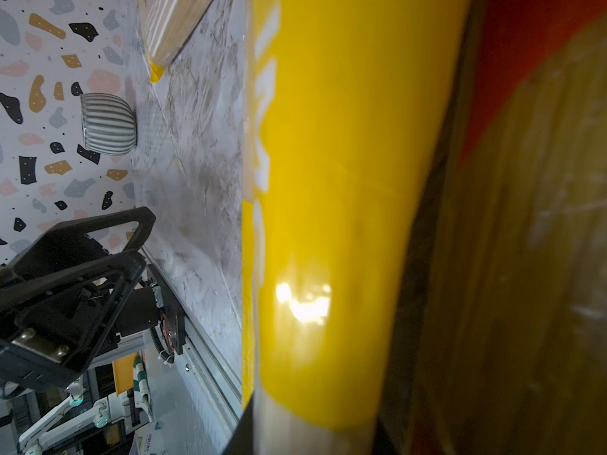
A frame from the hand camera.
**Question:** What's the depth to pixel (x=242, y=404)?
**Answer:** 7.1 centimeters

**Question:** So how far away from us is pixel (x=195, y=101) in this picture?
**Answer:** 25.1 centimeters

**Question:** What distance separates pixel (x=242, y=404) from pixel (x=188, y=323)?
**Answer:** 32.4 centimeters

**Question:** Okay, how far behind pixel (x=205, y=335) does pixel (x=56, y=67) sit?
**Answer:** 21.5 centimeters

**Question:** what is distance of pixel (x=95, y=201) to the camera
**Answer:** 60.6 centimeters

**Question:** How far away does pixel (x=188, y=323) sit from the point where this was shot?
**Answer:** 35.3 centimeters

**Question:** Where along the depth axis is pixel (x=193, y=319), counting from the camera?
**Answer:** 33.6 centimeters

